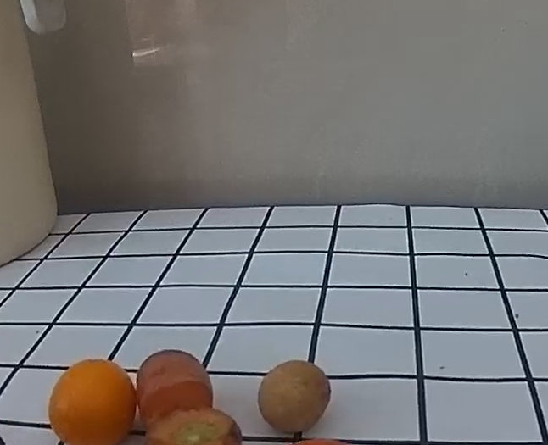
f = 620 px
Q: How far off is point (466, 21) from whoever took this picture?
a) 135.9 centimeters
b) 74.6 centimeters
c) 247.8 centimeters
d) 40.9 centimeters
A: d) 40.9 centimeters
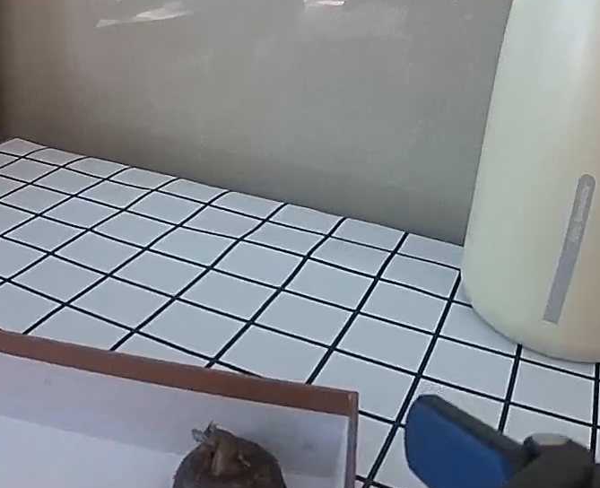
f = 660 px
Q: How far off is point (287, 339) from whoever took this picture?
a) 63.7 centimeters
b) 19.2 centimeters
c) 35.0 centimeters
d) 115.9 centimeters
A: c) 35.0 centimeters
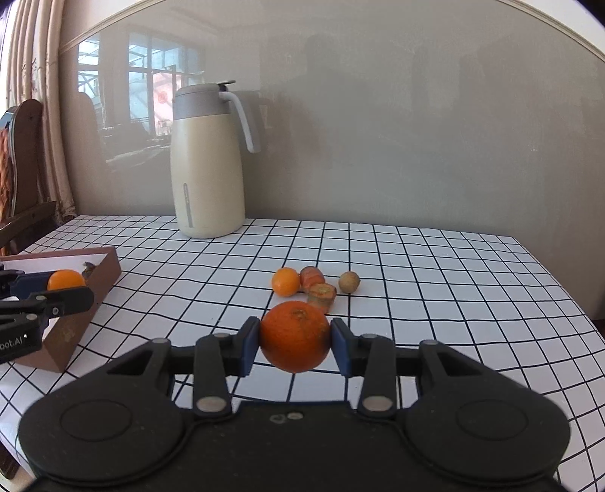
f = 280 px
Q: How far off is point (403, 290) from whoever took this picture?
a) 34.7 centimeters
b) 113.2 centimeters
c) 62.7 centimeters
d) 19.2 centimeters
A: a) 34.7 centimeters
